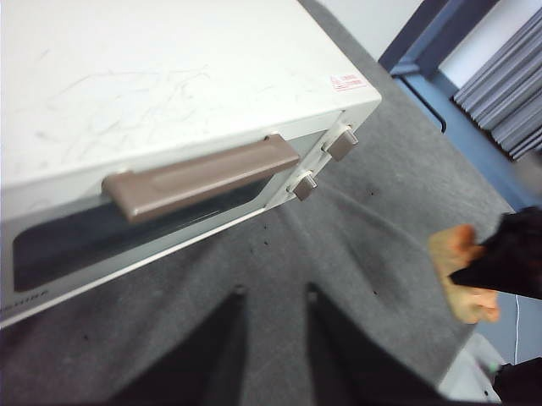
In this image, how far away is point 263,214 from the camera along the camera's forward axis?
0.498 metres

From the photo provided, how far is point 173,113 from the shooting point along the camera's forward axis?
0.228m

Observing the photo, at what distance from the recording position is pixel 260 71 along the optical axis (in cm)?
29.8

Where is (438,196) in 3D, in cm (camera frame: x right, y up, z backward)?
(30.3, 1.3, -72.8)

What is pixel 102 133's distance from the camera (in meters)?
0.197

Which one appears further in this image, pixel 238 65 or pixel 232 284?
pixel 232 284

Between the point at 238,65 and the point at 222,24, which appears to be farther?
the point at 222,24

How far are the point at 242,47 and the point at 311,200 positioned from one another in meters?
0.290

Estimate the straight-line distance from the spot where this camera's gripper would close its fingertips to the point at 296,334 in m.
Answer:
0.318

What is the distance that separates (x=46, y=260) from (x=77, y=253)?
22mm

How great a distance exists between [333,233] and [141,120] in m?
0.370

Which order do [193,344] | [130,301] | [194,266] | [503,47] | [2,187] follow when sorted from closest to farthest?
1. [193,344]
2. [2,187]
3. [130,301]
4. [194,266]
5. [503,47]

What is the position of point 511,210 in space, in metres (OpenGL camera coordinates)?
(0.510, -0.015, -0.844)

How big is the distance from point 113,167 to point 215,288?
23.4cm

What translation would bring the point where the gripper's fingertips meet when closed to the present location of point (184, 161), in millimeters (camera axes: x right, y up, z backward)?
(-57, 55, -108)

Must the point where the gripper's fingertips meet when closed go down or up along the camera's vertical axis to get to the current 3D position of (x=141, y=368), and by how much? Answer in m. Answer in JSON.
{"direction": "down", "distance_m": 0.111}

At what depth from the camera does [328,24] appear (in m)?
0.961

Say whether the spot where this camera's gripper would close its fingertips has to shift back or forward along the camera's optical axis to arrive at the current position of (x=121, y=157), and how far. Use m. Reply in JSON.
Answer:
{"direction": "forward", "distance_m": 0.074}

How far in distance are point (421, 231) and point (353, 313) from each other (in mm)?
237

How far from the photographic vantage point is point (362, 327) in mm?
468

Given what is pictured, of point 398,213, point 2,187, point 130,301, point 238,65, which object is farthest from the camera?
point 398,213

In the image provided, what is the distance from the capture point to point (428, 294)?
55.8cm

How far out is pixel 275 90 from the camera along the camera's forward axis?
29.3cm

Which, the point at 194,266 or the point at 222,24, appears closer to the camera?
the point at 222,24

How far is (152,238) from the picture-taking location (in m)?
0.325

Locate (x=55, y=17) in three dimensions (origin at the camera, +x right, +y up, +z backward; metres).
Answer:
(-0.132, 0.111, -0.229)

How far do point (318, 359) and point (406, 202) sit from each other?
1.995 ft
